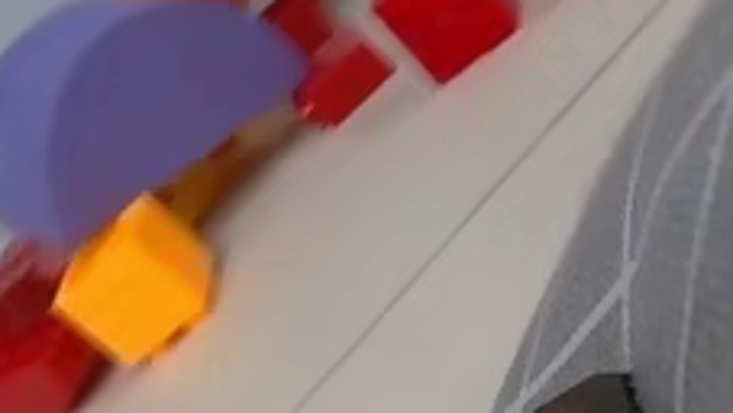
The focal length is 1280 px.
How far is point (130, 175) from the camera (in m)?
0.379
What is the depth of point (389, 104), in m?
0.395
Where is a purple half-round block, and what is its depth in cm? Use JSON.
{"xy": [121, 88], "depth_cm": 37.1}
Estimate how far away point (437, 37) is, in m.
0.368
